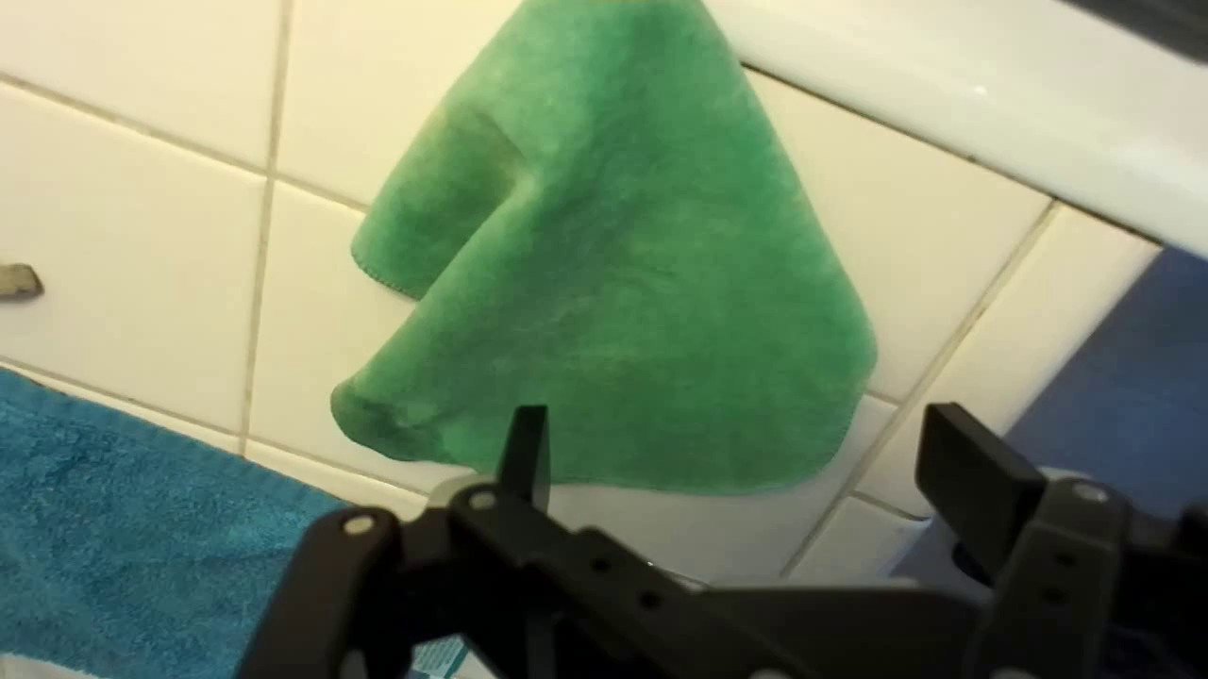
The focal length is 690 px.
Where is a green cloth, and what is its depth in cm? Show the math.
Location: (623, 284)
Edges: (364, 221), (837, 257)
Span in pixels = sqrt((837 - 364)**2 + (257 - 221)**2) = 474 px
Actual span ~ 14.5 cm
Distance = focal length * actual span / span in pixels = 690 * 14.5 / 474 = 21.1 cm
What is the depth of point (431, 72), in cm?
20.3
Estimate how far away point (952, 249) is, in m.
0.21
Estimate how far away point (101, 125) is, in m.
0.22
